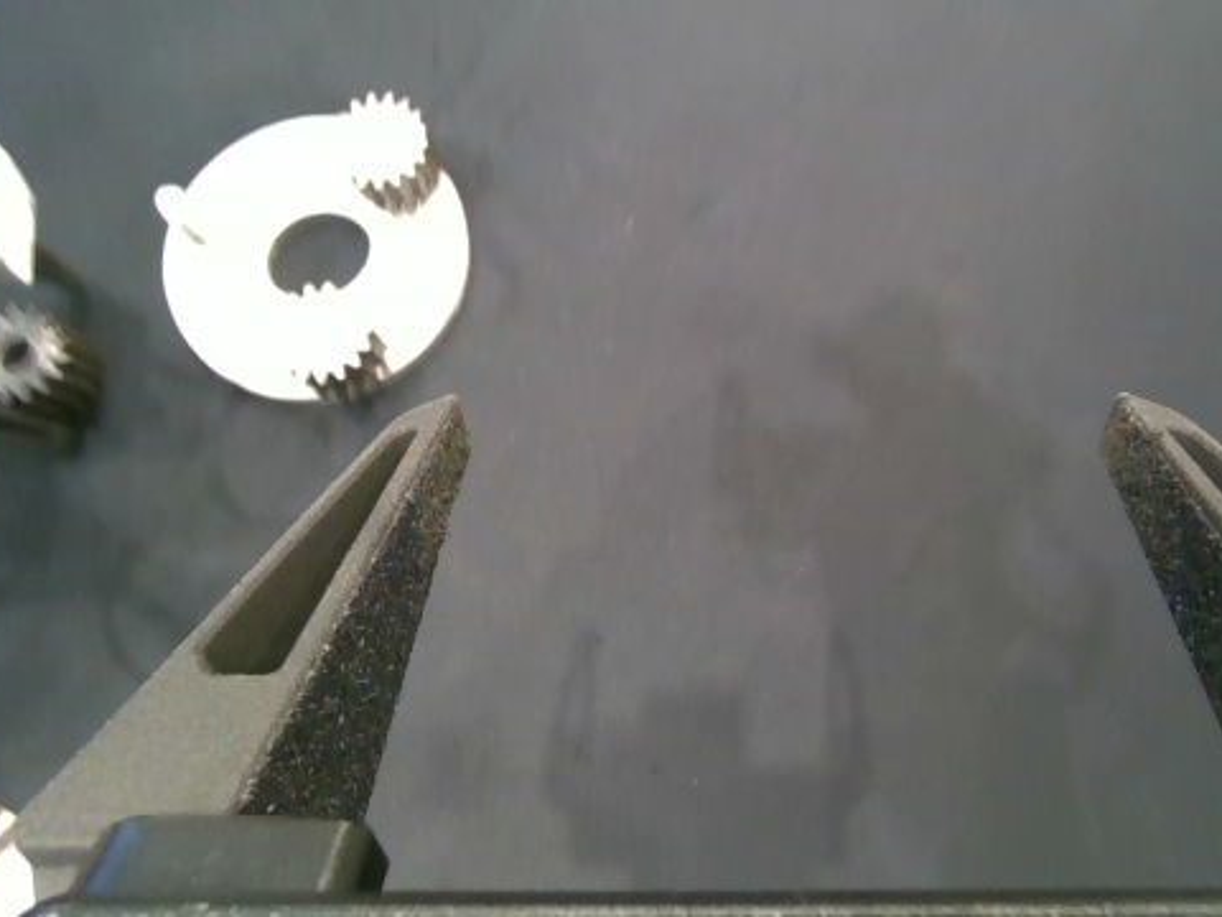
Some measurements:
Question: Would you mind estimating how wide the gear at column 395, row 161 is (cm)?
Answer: 3.4cm

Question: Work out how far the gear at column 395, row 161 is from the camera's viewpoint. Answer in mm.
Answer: 364mm

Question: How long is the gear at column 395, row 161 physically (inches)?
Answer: 2.0in

